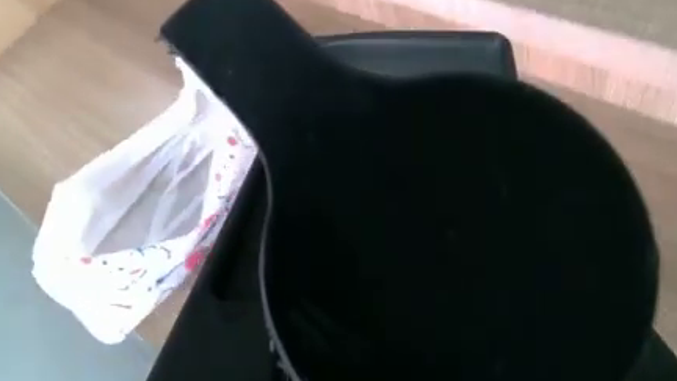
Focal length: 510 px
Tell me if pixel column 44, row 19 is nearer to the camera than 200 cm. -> Yes.
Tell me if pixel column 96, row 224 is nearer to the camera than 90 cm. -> Yes.
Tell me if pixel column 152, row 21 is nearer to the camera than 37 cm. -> No.
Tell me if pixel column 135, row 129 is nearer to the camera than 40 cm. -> No.
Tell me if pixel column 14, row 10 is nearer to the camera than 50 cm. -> No.
